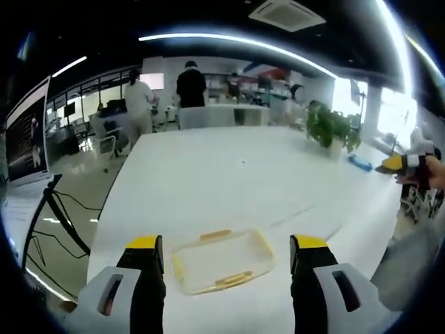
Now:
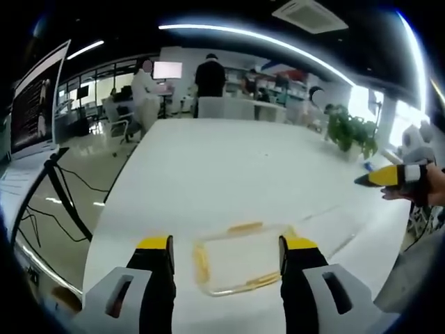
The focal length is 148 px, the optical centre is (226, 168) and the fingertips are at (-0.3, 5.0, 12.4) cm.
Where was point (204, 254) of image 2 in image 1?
[179, 260]
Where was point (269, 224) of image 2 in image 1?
[242, 229]
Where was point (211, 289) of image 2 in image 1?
[187, 290]
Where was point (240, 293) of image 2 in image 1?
[211, 292]
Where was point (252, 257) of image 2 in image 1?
[222, 261]
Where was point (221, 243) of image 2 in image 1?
[195, 249]
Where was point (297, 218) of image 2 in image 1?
[274, 220]
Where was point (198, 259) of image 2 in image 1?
[175, 263]
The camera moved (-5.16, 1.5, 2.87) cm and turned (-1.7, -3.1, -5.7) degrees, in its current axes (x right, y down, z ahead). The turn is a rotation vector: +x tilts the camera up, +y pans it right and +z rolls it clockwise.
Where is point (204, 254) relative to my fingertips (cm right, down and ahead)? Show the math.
In image 1: (179, 260)
Lens distortion: too large to triangulate
Depth by eye ≈ 20.6 cm
Right of the camera ≈ -3.5 cm
Down from the camera ≈ 13.9 cm
From the fingertips = (right, down, depth) − fingertips = (-3.5, 13.9, 20.6) − (-0.3, 5.0, 12.4) = (-3.2, 8.9, 8.2) cm
If I closed now, would that point be between the fingertips? no
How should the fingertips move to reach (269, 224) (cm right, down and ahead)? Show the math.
In image 1: (242, 229)
Lens distortion: too large to triangulate
Depth by eye ≈ 27.1 cm
Right of the camera ≈ 8.5 cm
Down from the camera ≈ 11.2 cm
From the fingertips = (right, down, depth) − fingertips = (8.5, 11.2, 27.1) − (-0.3, 5.0, 12.4) = (8.8, 6.2, 14.7) cm
If I closed now, would that point be between the fingertips? no
